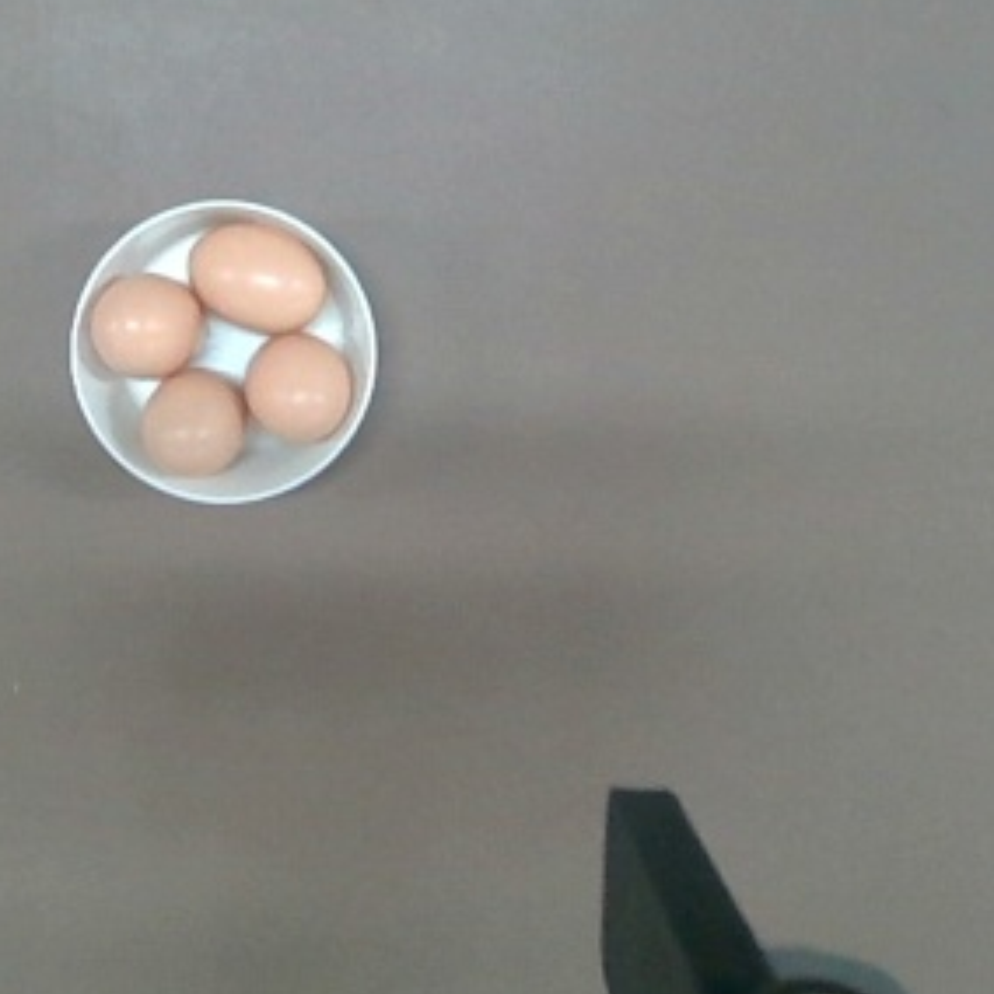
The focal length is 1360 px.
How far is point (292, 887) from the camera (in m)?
0.605
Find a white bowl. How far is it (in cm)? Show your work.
Location: (155, 250)
Opposite edges: (71, 351), (376, 351)
Size in pixels = 376 - 71 = 305 px
True size: about 12.1 cm
Distance = focal length * true size / size in pixels = 1360 * 12.1 / 305 = 54.0 cm
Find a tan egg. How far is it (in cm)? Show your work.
Location: (295, 376)
Opposite edges: (262, 350), (339, 426)
Size in pixels = sqrt((339 - 262)^2 + (426 - 350)^2) = 108 px
True size: about 4.3 cm
Distance = focal length * true size / size in pixels = 1360 * 4.3 / 108 = 54.1 cm
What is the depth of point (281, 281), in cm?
52.9
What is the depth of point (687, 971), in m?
0.115
